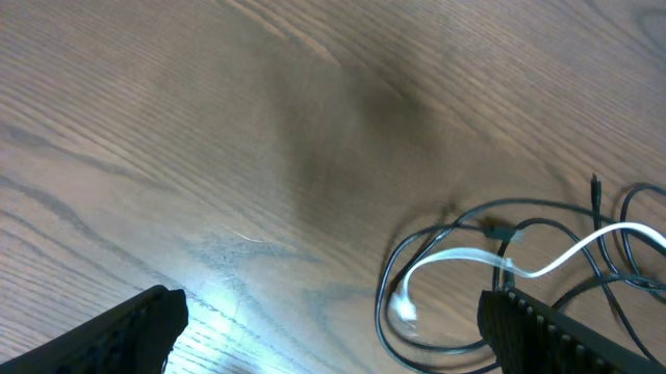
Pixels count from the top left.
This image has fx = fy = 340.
- So how far away from us is pixel (x=10, y=141) in this picture? Report lengths in cm.
- 28.5 centimeters.
- How far off is pixel (x=113, y=118) from whoever took this picture? Report lengths in cm.
- 30.0 centimeters.
- How far is pixel (x=281, y=79) from where the picture was taken? Report lengths in cm.
- 33.0 centimeters.
